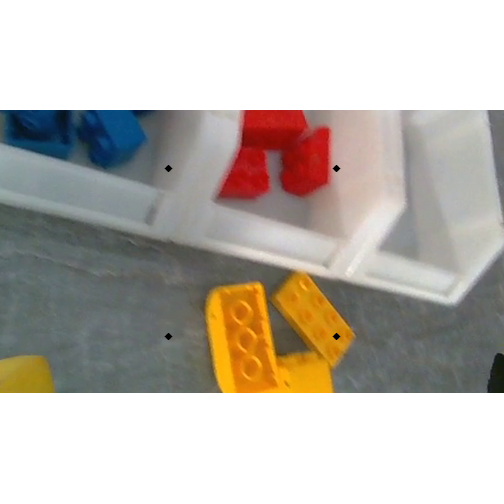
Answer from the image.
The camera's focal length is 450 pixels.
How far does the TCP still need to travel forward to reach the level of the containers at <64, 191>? 12.8 cm
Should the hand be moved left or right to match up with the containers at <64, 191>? left
